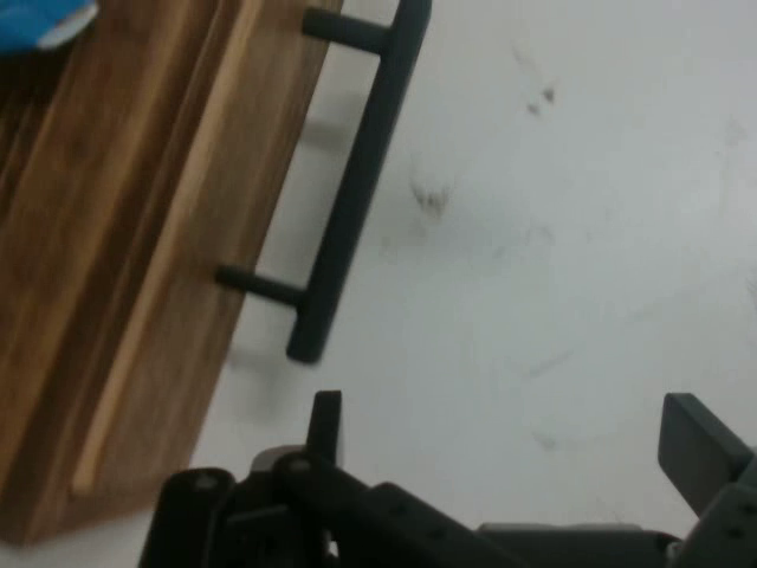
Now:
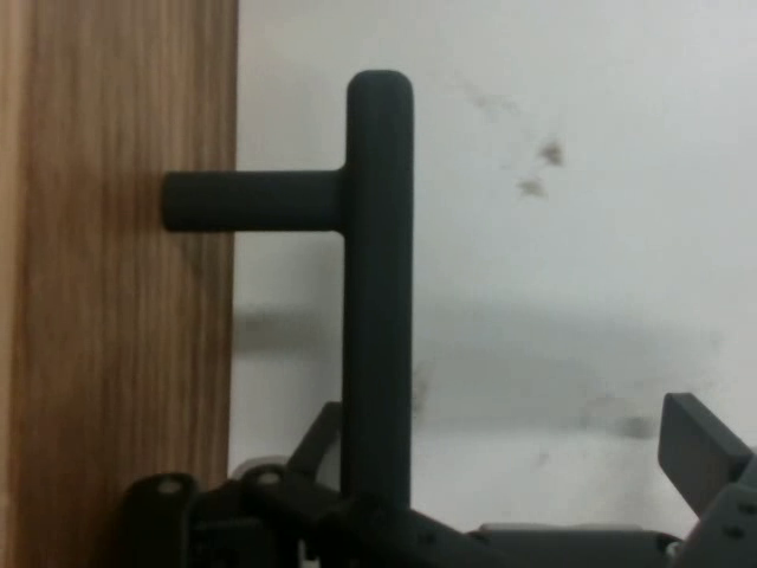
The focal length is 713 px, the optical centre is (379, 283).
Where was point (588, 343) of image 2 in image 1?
[541, 200]
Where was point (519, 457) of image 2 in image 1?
[487, 249]
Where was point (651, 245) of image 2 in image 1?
[590, 158]
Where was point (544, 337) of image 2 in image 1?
[519, 191]
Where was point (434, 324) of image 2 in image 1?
[461, 170]
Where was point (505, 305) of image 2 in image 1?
[503, 170]
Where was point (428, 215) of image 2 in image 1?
[475, 112]
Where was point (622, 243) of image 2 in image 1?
[575, 153]
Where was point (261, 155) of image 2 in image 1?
hidden
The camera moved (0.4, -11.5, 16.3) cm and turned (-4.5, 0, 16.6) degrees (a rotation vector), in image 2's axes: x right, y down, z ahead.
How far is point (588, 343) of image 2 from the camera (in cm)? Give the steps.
Same point in image 1: (541, 200)
Lens distortion: small
Without the rotation = (541, 200) rotated by (4.5, 0, -16.6) degrees = (504, 100)
Shift in y = 100 - 343 = -243 px
Pixels from centre = 100 - 283 = -183 px
Depth = (focal length × move down - pixels from centre × move ahead) / shift = (713 × (-11.5) - (-183) × 16.3) / (-243) = (-8199.5 - (-2982.9)) / (-243) = -5216.6 / (-243) = 21.5 cm
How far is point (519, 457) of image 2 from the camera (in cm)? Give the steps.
Same point in image 1: (487, 249)
Lens distortion: small
Without the rotation = (487, 249) rotated by (4.5, 0, -16.6) degrees = (465, 164)
Shift in y = 164 - 457 = -293 px
Pixels from centre = 164 - 283 = -119 px
Depth = (focal length × move down - pixels from centre × move ahead) / shift = (713 × (-11.5) - (-119) × 16.3) / (-293) = (-8199.5 - (-1939.7)) / (-293) = -6259.8 / (-293) = 21.4 cm
